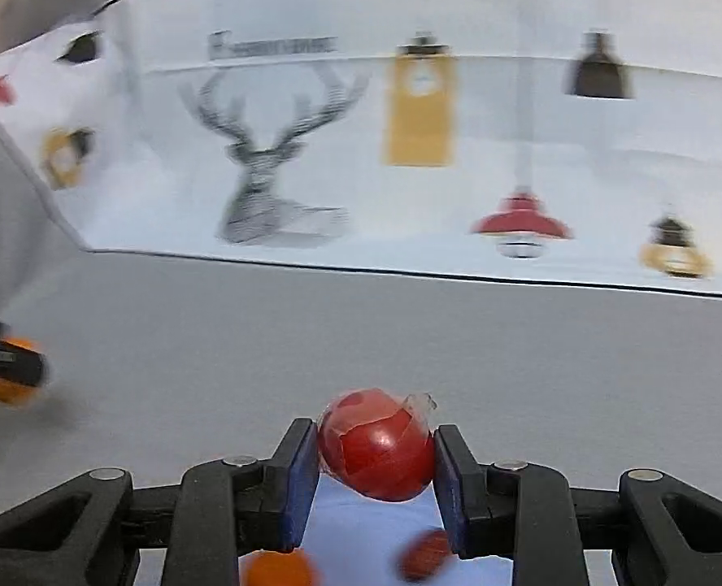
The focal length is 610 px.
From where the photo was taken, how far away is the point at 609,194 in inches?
19.94

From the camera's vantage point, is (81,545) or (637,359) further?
(637,359)

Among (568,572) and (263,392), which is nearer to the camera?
(568,572)

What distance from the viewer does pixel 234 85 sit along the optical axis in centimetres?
59.2

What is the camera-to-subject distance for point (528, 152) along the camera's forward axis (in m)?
0.528

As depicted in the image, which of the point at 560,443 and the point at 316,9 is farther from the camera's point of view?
the point at 316,9

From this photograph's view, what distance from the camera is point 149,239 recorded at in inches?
22.04

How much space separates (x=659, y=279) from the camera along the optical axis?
0.454 metres

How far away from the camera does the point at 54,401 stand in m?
0.396

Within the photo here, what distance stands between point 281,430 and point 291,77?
367 millimetres

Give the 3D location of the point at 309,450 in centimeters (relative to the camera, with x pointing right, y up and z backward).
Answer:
(-1.1, -3.4, -12.7)

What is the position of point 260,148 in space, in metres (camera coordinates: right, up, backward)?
(-0.101, 0.145, -0.592)

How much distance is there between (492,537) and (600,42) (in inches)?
20.59

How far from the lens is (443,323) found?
1.441ft

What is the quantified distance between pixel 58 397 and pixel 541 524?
40.7 centimetres

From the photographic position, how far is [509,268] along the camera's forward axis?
0.483 meters

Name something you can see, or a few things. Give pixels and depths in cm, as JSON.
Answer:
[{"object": "red fruit", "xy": [377, 453], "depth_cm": 13.1}, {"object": "pale blue plate", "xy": [349, 530], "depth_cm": 30.3}]

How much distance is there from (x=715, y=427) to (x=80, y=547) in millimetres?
377
